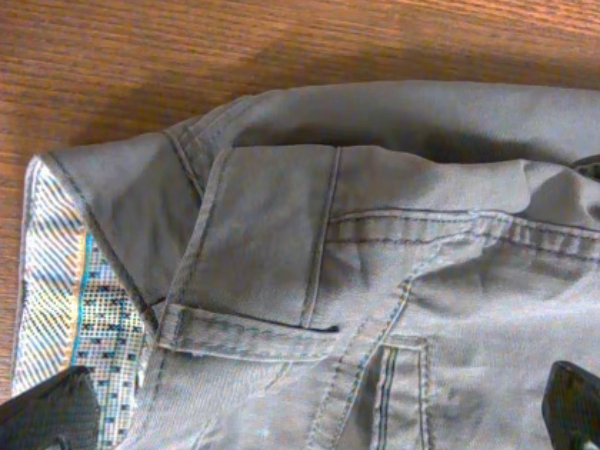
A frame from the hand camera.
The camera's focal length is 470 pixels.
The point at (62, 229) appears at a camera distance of 15 cm.
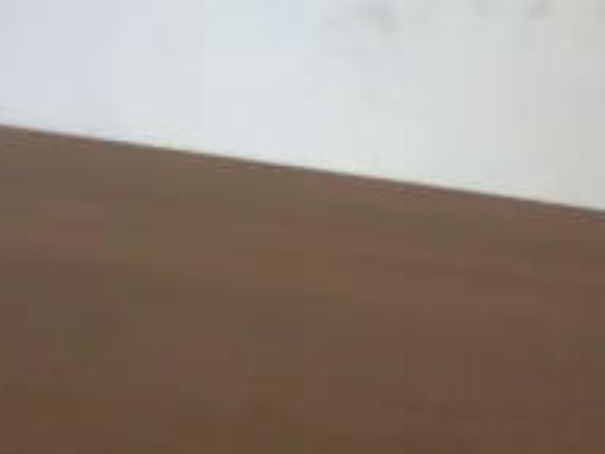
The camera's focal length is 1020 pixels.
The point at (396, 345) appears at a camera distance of 46 cm.
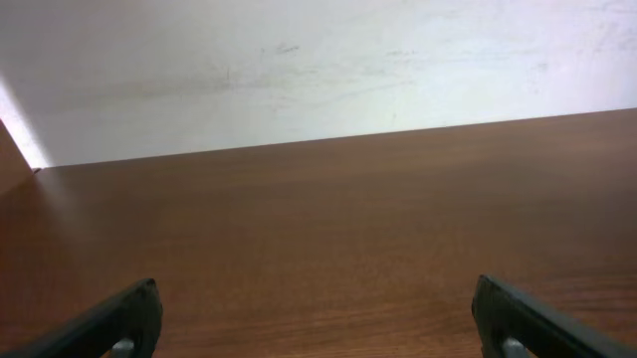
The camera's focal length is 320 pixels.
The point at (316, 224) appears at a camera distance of 40 cm.
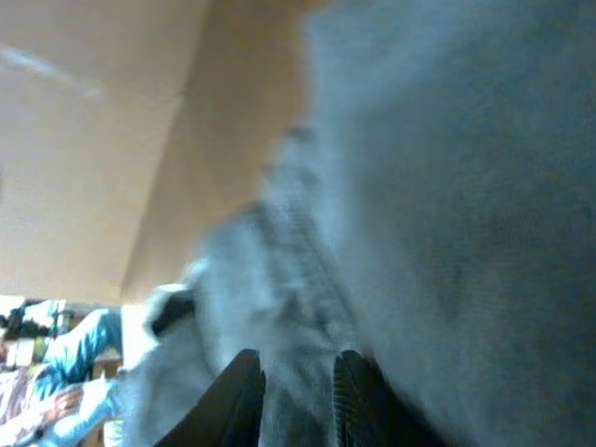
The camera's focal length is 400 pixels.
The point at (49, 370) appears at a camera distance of 164 cm.
